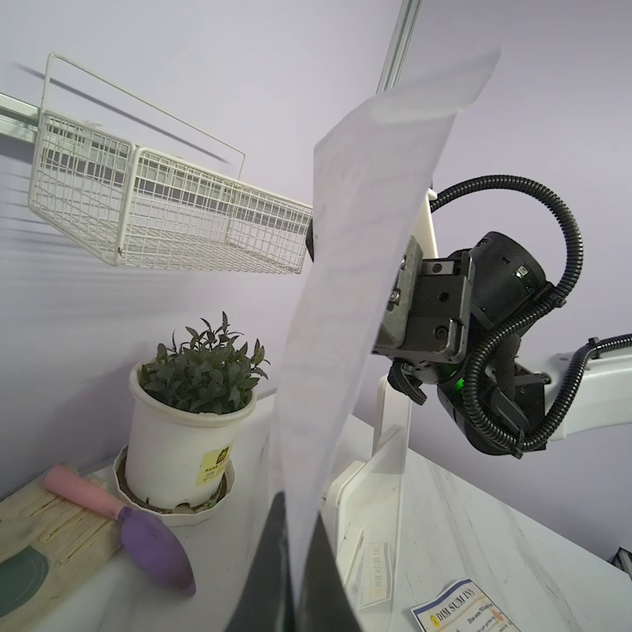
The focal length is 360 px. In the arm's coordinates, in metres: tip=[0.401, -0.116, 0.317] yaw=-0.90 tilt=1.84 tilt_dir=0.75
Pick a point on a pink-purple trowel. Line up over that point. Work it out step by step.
Pink-purple trowel: pixel (150, 541)
Where the gripper would land: below the image
Offset right in the image ≈ -0.090 m
Offset up in the image ≈ 0.242 m
Image right, in the arm's axes = (cos(yaw), sin(yaw)) = (cos(-0.90), sin(-0.90)) = (0.622, -0.783)
Image up, in the arm's axes = (-sin(yaw), cos(yaw)) = (0.783, 0.622)
Move = offset right * image right + offset up * image up = -0.090 * (0.622, -0.783) + 0.242 * (0.783, 0.622) = (0.134, 0.221) m
Goal = tip + move = (0.401, -0.116) + (0.134, 0.221) = (0.535, 0.105) m
Distance to move = sqrt(0.134^2 + 0.221^2) = 0.258 m
Already lined up (within 0.02 m)? 0.258 >= 0.02, so no
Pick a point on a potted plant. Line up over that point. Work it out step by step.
Potted plant: pixel (192, 389)
Where the gripper would land: below the image
Offset right in the image ≈ -0.098 m
Offset up in the image ≈ 0.330 m
Image right, in the arm's axes = (cos(yaw), sin(yaw)) = (cos(-0.90), sin(-0.90)) = (0.622, -0.783)
Image up, in the arm's axes = (-sin(yaw), cos(yaw)) = (0.783, 0.622)
Move = offset right * image right + offset up * image up = -0.098 * (0.622, -0.783) + 0.330 * (0.783, 0.622) = (0.197, 0.282) m
Goal = tip + move = (0.401, -0.116) + (0.197, 0.282) = (0.598, 0.166) m
Distance to move = sqrt(0.197^2 + 0.282^2) = 0.344 m
Already lined up (within 0.02 m)? 0.344 >= 0.02, so no
